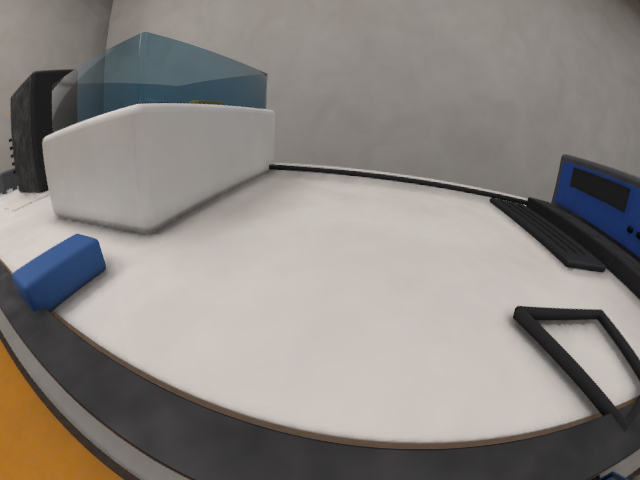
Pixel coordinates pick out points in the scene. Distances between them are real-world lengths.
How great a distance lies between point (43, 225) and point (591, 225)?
1.542m

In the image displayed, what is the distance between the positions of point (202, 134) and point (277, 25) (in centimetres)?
205.8

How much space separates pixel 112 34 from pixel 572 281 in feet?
14.453

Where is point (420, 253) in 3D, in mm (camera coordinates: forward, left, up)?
(376, -152, -20)

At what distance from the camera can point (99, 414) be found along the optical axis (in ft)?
0.332

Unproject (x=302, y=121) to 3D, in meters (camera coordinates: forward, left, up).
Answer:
(2.049, 0.148, 1.001)

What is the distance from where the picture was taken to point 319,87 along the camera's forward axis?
6.237ft

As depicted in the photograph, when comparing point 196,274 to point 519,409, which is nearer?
point 519,409

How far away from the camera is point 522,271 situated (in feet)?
1.091

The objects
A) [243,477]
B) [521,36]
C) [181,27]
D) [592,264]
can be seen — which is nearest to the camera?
[243,477]

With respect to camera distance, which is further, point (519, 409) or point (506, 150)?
point (506, 150)

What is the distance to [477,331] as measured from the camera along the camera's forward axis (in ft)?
0.729

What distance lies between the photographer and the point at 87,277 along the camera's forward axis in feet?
0.782

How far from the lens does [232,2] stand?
64.10 inches

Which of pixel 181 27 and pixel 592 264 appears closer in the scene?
pixel 592 264

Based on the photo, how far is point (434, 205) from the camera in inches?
24.55

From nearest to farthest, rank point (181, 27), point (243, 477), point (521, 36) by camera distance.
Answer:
point (243, 477)
point (521, 36)
point (181, 27)

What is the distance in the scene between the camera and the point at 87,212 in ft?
1.284

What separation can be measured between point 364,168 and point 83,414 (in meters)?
2.441

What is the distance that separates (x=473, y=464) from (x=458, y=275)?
0.856ft

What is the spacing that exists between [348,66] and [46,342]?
2.282 metres

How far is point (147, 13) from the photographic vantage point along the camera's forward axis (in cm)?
170.3

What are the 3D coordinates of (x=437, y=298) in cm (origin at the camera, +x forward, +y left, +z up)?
(27.5, -13.5, -6.7)
